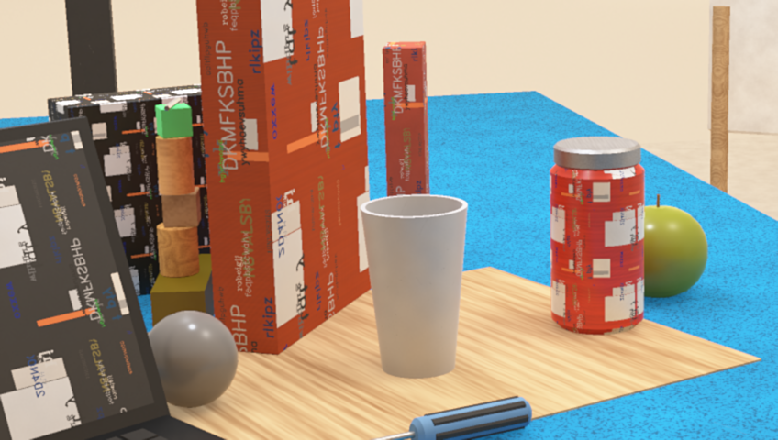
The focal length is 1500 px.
Operator: between the screwdriver seen at (470, 421) and the cylinder seen at (178, 251) which is further from camera
Robot: The cylinder sits farther back.
Operator: between the point at (192, 90) and the cup seen at (416, 280) which is further from camera
Robot: The point at (192, 90) sits farther back.
Operator: between the point at (659, 292) and the ball seen at (194, 357) which is further from camera
Robot: The point at (659, 292) sits farther back.
Operator: between the point at (89, 297) and the point at (181, 123) which is further from camera
Robot: The point at (181, 123) sits farther back.
Operator: between the point at (714, 192) and the point at (737, 337) which is further from camera
Robot: The point at (714, 192) sits farther back.
Operator: Give an estimate of the distance between the cylinder seen at (178, 251) and the cup seen at (416, 280).
Robot: Around 24.3 cm, point to point.
